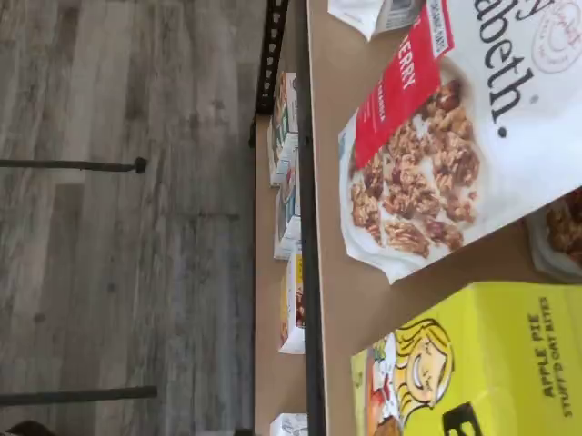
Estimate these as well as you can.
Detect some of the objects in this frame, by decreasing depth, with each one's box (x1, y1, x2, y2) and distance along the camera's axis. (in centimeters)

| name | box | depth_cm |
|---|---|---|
| small white box | [267, 73, 298, 186] | 95.1 |
| small white box | [274, 153, 301, 260] | 92.6 |
| small white box | [279, 245, 305, 354] | 82.2 |
| white granola bag | [526, 188, 582, 283] | 35.4 |
| white granola bag | [339, 0, 582, 282] | 24.1 |
| yellow snack box | [352, 282, 582, 436] | 18.7 |

